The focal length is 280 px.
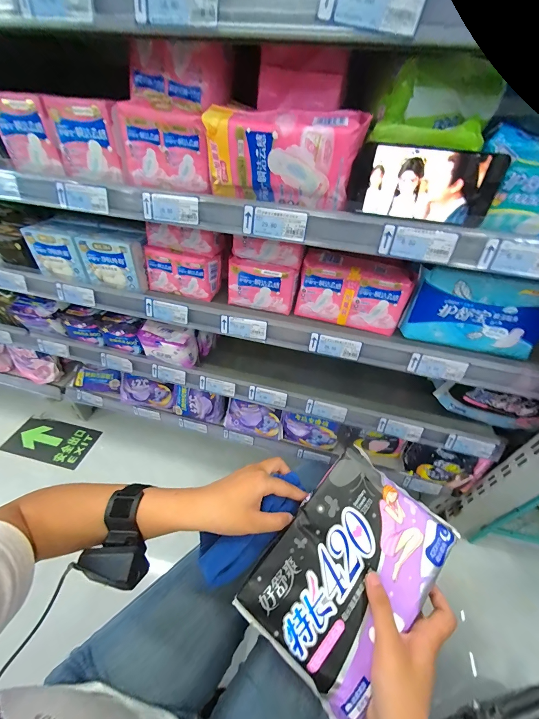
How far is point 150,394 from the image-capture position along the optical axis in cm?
86.1

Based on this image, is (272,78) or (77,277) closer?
(272,78)

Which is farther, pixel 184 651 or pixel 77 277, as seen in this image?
pixel 77 277

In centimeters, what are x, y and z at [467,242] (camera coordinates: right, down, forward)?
(25.7, -15.2, 36.8)

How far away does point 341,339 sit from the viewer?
0.518 m

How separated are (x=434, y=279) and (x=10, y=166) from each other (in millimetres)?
767

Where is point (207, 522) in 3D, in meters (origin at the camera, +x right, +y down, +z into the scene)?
(-0.066, 0.174, 0.303)

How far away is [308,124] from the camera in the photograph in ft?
1.108

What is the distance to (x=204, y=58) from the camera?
351mm

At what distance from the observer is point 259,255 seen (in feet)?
1.725

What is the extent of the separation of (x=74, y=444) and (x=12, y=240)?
700mm

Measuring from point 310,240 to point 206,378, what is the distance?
428 mm

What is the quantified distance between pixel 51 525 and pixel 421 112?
62.9 centimetres

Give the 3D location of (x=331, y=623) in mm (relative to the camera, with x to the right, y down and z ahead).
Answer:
(62, 261, 280)

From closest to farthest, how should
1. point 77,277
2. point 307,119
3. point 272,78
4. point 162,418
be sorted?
1. point 307,119
2. point 272,78
3. point 77,277
4. point 162,418

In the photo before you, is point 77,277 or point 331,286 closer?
point 331,286

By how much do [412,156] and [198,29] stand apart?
0.272 m

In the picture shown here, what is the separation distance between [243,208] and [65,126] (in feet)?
1.017

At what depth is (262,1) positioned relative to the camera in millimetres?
280

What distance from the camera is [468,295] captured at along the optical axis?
0.461m

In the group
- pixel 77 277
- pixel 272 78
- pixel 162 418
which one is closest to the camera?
pixel 272 78

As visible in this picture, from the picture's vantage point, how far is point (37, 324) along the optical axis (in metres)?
0.766

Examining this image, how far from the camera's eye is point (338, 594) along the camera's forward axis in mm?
290
